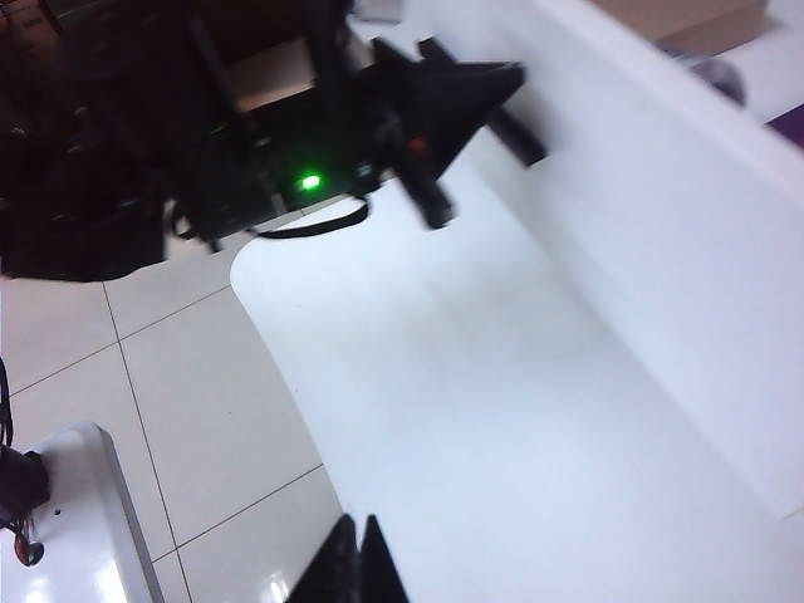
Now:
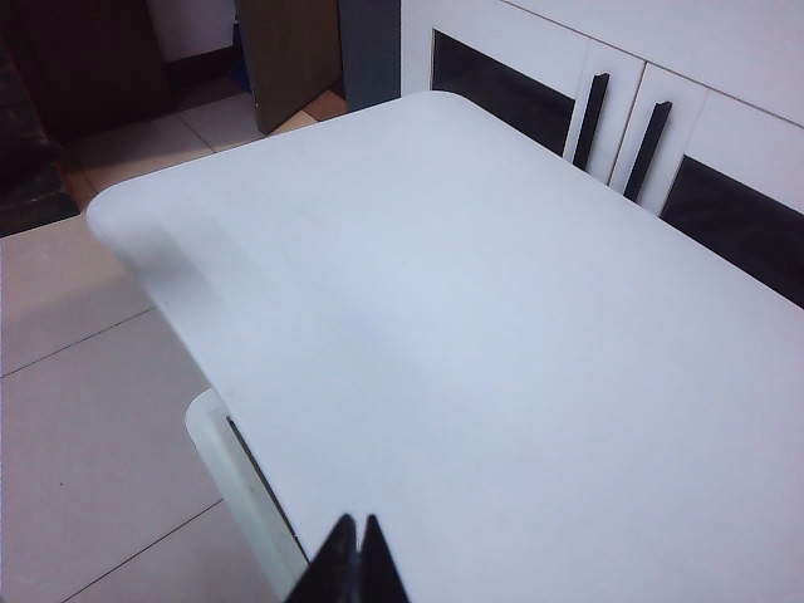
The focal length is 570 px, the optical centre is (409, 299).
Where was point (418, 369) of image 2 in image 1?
[523, 497]
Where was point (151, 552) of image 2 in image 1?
[301, 482]
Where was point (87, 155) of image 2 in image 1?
[241, 82]
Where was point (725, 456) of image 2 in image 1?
out of view
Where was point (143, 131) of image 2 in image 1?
[291, 53]
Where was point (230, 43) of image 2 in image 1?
out of view
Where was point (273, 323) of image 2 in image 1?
[388, 421]
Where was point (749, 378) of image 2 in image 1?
out of view
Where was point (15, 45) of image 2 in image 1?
out of view
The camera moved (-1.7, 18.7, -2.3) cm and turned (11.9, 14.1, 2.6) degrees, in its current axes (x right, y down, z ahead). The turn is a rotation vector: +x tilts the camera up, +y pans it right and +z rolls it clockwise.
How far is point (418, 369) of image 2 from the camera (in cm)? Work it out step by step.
In image 1: (523, 497)
Lens distortion: small
Without the rotation = (523, 497) rotated by (-11.9, -14.1, -2.6) degrees = (397, 634)
Disparity in y = 634 - 369 = 265 px
Pixels from centre = 634 - 299 = 335 px
Depth = (focal length * move down - pixels from centre * move ahead) / disparity = (570 * 18.7 - 335 * (-2.3)) / 265 = (10659 - (-770.5)) / 265 = 11429.5 / 265 = 43.1 cm
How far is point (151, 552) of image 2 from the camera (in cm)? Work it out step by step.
In image 1: (301, 482)
Lens distortion: small
Without the rotation = (301, 482) rotated by (-11.9, -14.1, -2.6) degrees = (138, 657)
Disparity in y = 657 - 552 = 105 px
Pixels from centre = 657 - 299 = 358 px
Depth = (focal length * move down - pixels from centre * move ahead) / disparity = (570 * 18.7 - 358 * (-2.3)) / 105 = (10659 - (-823.4)) / 105 = 11482.4 / 105 = 109.4 cm
